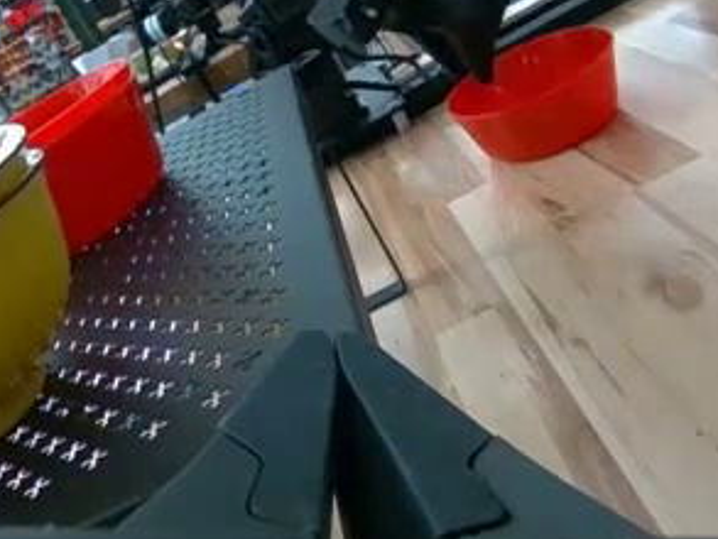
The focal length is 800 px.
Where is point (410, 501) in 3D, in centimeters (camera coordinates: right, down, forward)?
(0.4, 2.0, 7.0)

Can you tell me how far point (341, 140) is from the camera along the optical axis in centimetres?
74.3

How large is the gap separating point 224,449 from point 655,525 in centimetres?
25.8

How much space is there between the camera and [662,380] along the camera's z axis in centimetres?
34.2

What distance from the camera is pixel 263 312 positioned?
0.201 m

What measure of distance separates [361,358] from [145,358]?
0.430 ft

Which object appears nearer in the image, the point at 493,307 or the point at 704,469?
the point at 704,469

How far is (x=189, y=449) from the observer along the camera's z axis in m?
0.166

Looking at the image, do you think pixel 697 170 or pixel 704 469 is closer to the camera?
pixel 704 469

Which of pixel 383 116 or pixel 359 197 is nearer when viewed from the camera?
pixel 359 197

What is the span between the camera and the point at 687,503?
0.956 ft

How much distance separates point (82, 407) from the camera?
0.208 metres

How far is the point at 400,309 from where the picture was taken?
480mm

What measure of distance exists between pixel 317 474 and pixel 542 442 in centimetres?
29.2

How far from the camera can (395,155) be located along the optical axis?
2.263 feet

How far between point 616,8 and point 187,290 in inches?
24.47

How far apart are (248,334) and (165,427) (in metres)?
0.031

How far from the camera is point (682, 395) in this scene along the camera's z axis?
332 mm

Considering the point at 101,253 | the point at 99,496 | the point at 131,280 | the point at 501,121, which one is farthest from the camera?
the point at 501,121

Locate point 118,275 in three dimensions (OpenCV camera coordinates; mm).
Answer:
(-89, 2, 285)

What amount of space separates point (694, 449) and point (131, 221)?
242mm

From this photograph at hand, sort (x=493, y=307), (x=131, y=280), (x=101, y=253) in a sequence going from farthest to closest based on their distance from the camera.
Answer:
(x=493, y=307), (x=101, y=253), (x=131, y=280)

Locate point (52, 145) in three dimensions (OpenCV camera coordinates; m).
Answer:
(-0.133, -0.054, 0.330)
